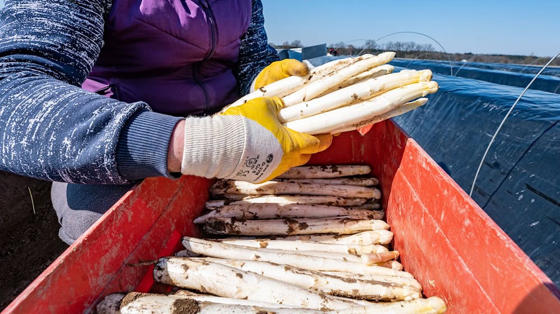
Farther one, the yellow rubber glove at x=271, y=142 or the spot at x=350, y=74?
spot at x=350, y=74
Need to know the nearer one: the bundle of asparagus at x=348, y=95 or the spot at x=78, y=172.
spot at x=78, y=172
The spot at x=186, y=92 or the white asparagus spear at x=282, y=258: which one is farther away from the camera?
spot at x=186, y=92
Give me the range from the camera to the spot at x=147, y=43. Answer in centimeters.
47
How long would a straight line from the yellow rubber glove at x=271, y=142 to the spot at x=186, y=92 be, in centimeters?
22
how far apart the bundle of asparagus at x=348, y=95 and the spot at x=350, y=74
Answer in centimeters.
3
